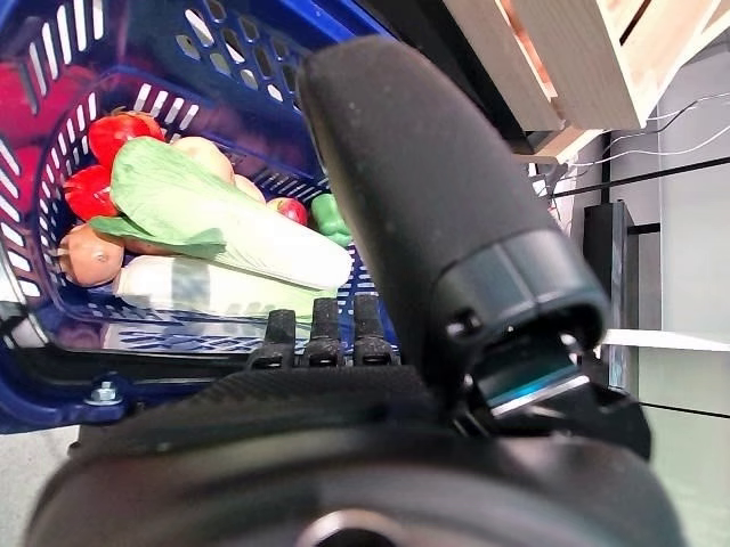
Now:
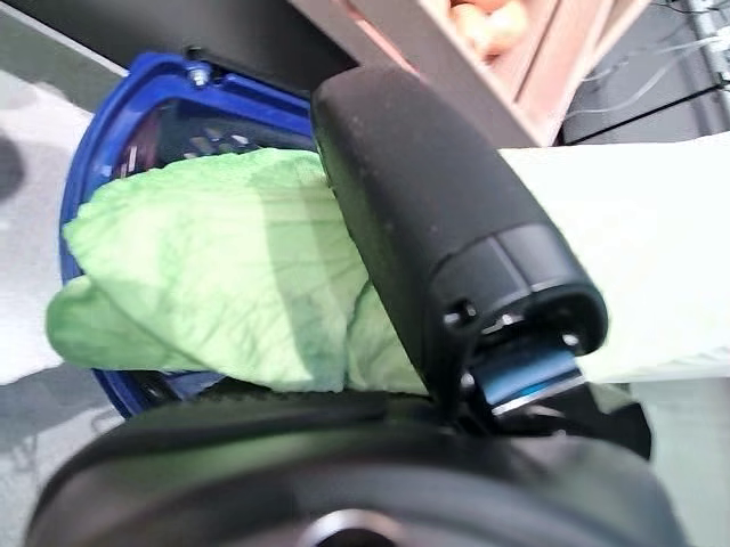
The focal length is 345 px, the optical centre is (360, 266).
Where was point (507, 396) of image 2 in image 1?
moved
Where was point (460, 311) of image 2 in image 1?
on the gripper
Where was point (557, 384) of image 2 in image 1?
on the gripper
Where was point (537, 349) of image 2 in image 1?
on the gripper
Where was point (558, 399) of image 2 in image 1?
on the gripper
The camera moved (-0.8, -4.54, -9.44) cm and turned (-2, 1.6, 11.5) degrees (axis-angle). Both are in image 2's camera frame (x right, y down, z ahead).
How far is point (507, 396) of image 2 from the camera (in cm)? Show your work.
Match in image 1: it moved, so can't triangulate
Depth by eye ≈ 5.3 cm
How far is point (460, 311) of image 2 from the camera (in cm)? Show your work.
Match in image 1: it moves with the camera, so can't triangulate
Depth by eye ≈ 5.1 cm
